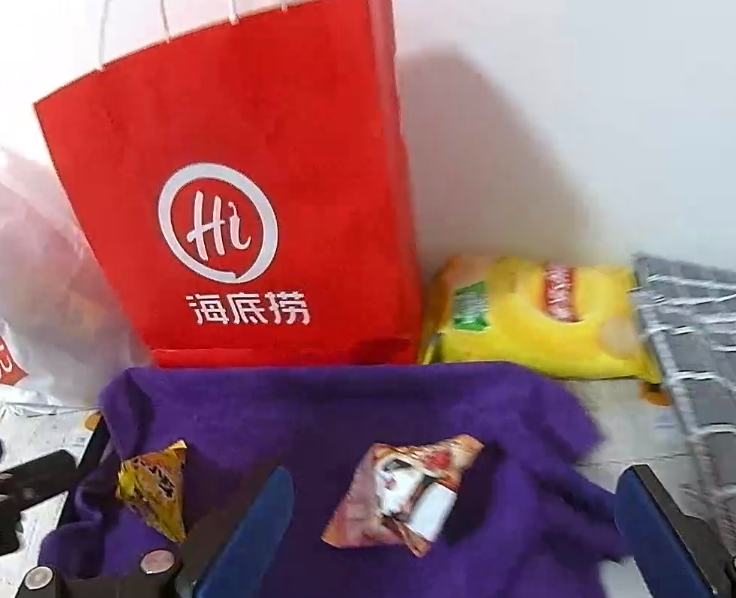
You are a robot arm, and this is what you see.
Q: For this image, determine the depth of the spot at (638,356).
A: 0.299m
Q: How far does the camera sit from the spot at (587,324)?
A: 0.319m
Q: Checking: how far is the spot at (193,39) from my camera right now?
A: 0.199m
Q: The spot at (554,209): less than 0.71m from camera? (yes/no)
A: Yes
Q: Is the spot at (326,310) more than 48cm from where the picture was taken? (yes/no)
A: No
